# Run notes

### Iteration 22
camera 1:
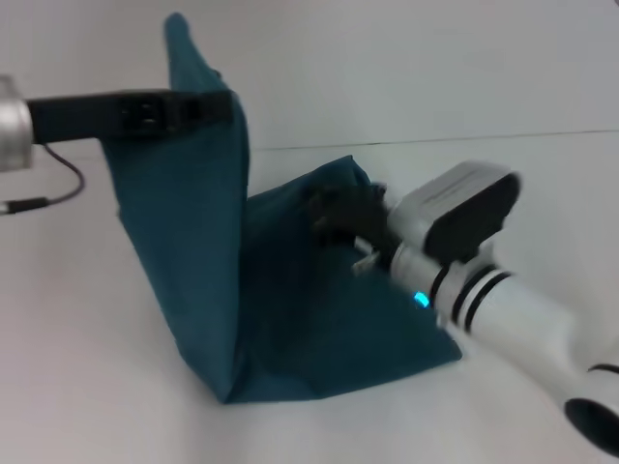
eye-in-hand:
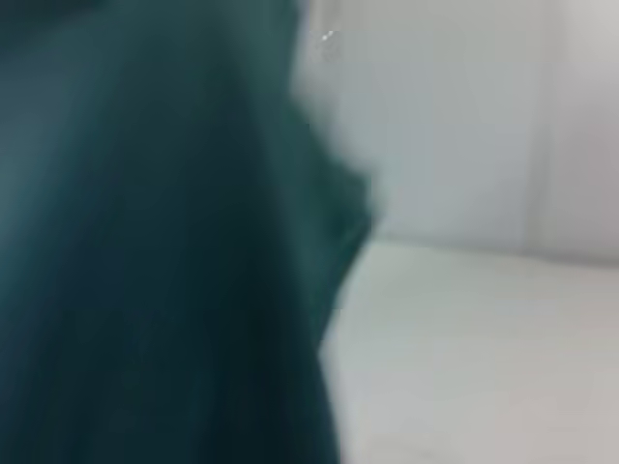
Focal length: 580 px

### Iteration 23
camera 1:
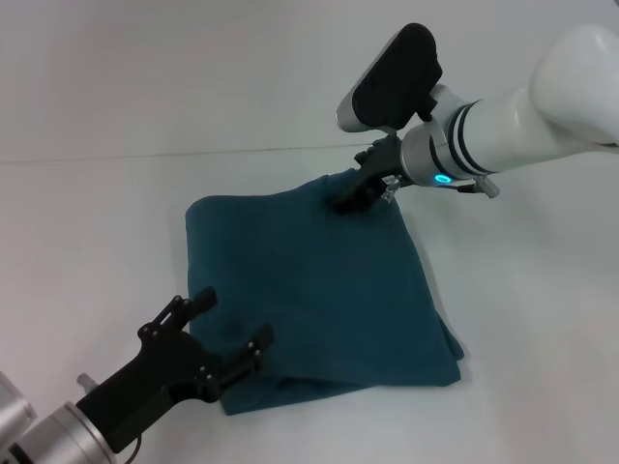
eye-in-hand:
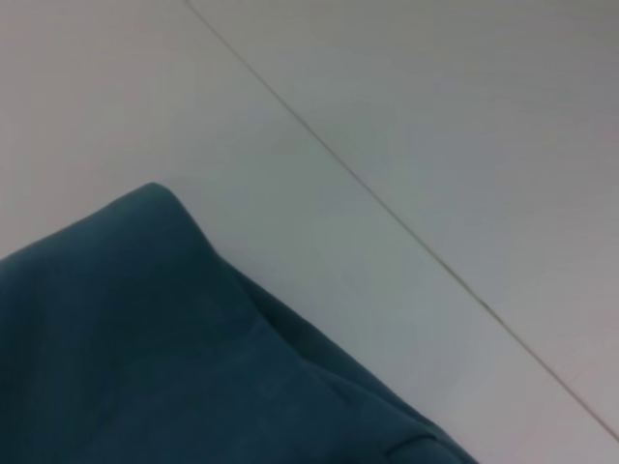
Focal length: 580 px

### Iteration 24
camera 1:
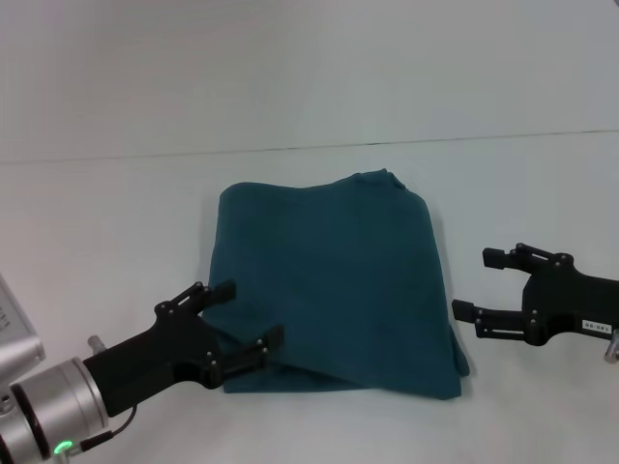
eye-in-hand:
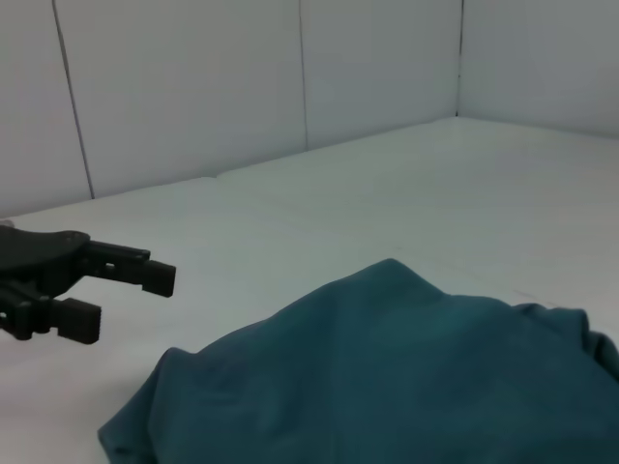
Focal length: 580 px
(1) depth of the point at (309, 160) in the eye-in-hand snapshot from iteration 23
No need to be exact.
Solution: 0.37 m
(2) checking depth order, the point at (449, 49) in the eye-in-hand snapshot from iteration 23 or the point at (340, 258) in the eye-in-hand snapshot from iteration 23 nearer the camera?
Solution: the point at (340, 258) in the eye-in-hand snapshot from iteration 23
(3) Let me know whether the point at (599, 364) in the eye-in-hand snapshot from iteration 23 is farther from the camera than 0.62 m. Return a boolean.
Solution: false
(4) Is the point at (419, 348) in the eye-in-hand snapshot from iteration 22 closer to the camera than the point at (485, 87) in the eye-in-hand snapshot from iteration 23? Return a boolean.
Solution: false
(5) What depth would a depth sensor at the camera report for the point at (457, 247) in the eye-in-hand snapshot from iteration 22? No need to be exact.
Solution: 1.02 m
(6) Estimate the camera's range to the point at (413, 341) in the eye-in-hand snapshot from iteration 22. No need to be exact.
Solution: 0.62 m
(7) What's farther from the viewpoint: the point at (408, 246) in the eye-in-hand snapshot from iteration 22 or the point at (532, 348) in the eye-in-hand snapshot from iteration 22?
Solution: the point at (408, 246) in the eye-in-hand snapshot from iteration 22
